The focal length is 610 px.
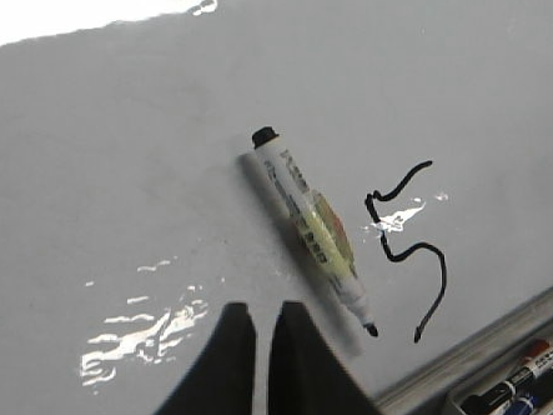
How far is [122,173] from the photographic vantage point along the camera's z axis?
11.80 inches

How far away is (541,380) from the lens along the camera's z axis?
0.577 metres

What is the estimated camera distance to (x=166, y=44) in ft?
1.059

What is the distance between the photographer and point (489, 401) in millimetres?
546

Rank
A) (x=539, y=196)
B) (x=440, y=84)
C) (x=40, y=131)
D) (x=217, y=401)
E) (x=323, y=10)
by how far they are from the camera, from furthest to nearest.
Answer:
1. (x=539, y=196)
2. (x=440, y=84)
3. (x=323, y=10)
4. (x=40, y=131)
5. (x=217, y=401)

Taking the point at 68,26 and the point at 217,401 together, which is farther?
the point at 68,26

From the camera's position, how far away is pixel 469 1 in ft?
1.468

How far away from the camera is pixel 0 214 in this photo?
27.0 centimetres

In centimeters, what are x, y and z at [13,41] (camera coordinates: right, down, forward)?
(-12.3, -7.7, 28.3)

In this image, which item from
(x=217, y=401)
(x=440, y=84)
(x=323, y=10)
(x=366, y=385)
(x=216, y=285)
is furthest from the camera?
(x=440, y=84)

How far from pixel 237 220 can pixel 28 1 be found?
148 mm

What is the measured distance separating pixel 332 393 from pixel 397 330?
0.975ft

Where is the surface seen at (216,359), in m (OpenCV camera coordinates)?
(-0.009, 0.022, 0.091)

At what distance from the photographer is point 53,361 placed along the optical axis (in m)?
0.272

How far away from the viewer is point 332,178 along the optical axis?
1.185 feet

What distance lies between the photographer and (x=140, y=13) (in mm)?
316

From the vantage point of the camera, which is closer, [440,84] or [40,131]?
[40,131]

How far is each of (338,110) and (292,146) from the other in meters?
0.043

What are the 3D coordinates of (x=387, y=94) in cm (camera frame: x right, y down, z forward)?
(7.1, -7.3, 39.3)

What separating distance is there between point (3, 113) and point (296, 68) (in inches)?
6.50

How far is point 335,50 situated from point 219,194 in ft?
0.410

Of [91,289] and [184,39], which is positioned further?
[184,39]

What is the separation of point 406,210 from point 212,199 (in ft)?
0.431
